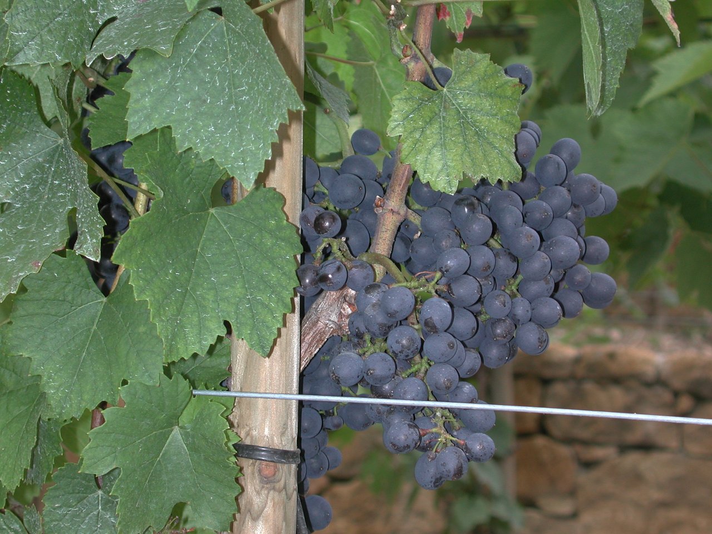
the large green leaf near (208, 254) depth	0.529 m
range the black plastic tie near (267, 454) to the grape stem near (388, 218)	0.146 m
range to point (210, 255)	0.530 m
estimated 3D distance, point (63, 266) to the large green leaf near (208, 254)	0.097 m
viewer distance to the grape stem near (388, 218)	0.577 m
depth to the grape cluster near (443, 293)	0.584 m
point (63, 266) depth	0.572 m
